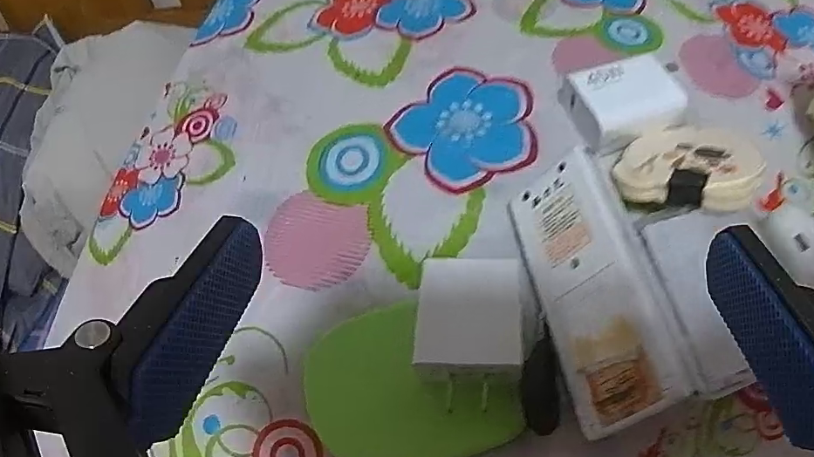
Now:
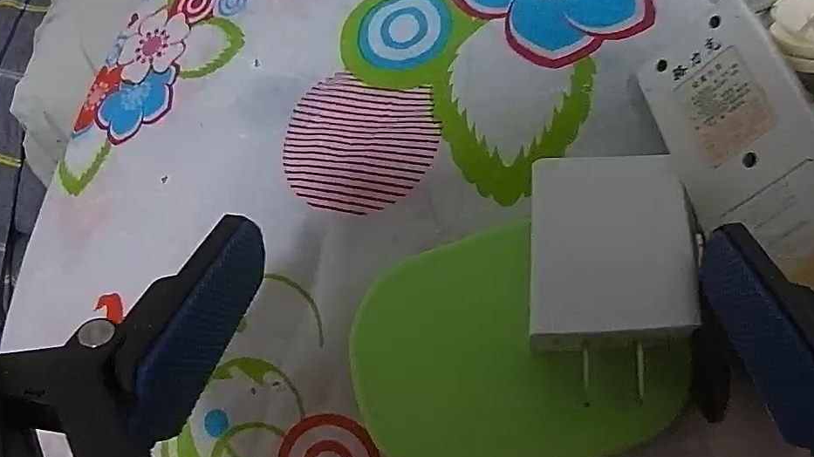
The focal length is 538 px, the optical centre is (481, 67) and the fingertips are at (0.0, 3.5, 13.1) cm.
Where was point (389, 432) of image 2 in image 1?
[328, 429]
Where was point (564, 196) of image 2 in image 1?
[442, 280]
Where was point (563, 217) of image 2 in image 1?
[440, 293]
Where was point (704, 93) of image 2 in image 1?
[549, 217]
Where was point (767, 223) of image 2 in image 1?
[581, 306]
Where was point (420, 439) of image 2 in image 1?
[347, 434]
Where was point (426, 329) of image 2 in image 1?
[354, 364]
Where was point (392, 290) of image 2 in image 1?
[334, 339]
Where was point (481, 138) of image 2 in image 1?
[400, 242]
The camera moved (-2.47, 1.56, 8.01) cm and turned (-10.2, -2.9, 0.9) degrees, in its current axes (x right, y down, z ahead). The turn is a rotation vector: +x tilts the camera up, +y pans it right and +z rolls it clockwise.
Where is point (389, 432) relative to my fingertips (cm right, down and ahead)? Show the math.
Match in image 1: (328, 429)
Lens distortion: too large to triangulate
Depth by eye ~ 11.3 cm
Right of the camera ~ -2.3 cm
Down from the camera ~ 9.3 cm
From the fingertips = (right, down, depth) - fingertips = (-2.3, 9.3, 11.3) - (0.0, 3.5, 13.1) = (-2.3, 5.8, -1.8) cm
Between the fingers? no
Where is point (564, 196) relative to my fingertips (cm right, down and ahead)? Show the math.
Match in image 1: (442, 280)
Lens distortion: small
Without the rotation = (442, 280) rotated by (10.2, 2.9, -0.9) degrees = (473, 175)
Shift in x = 473 - 564 = -91 px
Pixels from centre = 473 - 481 = -8 px
Depth = (focal length * move right - pixels from centre * move ahead) / shift = (538 * (-2.47) - (-8) * 8.01) / (-91) = (-1328.86 - (-64.08)) / (-91) = -1264.78 / (-91) = 13.9 cm
Right of the camera = (x - centre x) * depth / focal length = (564 - 481) * 13.9 / 538 = 2.1 cm
Down from the camera = (y - centre y) * depth / focal length = (196 - 67) * 13.9 / 538 = 3.3 cm
From the fingertips = (right, down, depth) - fingertips = (2.1, 3.3, 13.9) - (0.0, 3.5, 13.1) = (2.1, -0.2, 0.8) cm
Between the fingers? maybe
